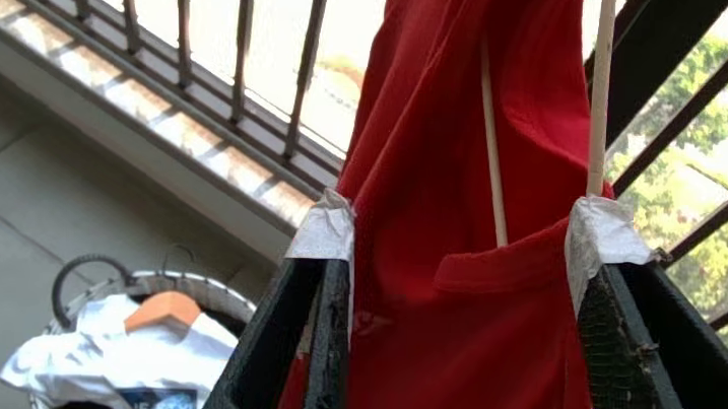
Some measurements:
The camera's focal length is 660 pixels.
Q1. Which is the more faraway one, pixel [313, 69] or pixel [64, 165]?
A1. Pixel [64, 165].

Q2. Pixel [180, 194]: less than 0.73 m from camera? Answer yes or no.
A2. No.

Q3. Is pixel [203, 120] or is pixel [97, 180] the farther one from the camera?
A3. Pixel [97, 180].

Q4. depth of pixel [100, 9]
A4. 1.3 m.

Q5. Determine whether pixel [42, 289] is located at a distance greater than 0.77 m from the camera. Answer yes or no.
A5. Yes.

Q6. how far is it pixel [64, 165] to pixel [203, 120]
A6. 0.4 m.

Q7. What's the as-the-crow-flies distance from pixel [42, 289] to pixel [100, 9]?
A7. 0.6 m.

Q8. How far is pixel [313, 69] located from pixel [180, 194]?
A8. 0.5 m.

